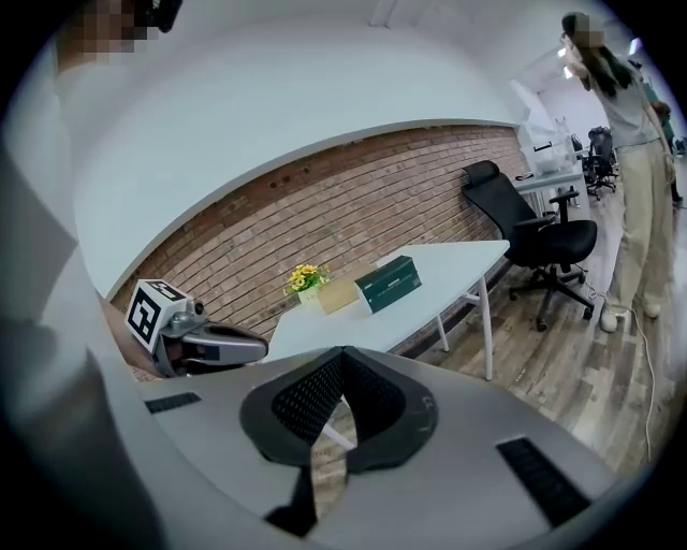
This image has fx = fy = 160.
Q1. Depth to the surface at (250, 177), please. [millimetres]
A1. 667 millimetres.

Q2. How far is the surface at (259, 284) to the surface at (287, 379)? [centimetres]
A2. 84.5 centimetres.

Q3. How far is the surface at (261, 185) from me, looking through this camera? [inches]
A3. 29.1 inches.

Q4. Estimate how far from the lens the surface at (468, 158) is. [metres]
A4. 1.006 metres.

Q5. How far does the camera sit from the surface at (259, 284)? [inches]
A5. 31.1 inches.

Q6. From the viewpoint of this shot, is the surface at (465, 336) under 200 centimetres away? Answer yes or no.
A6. Yes.

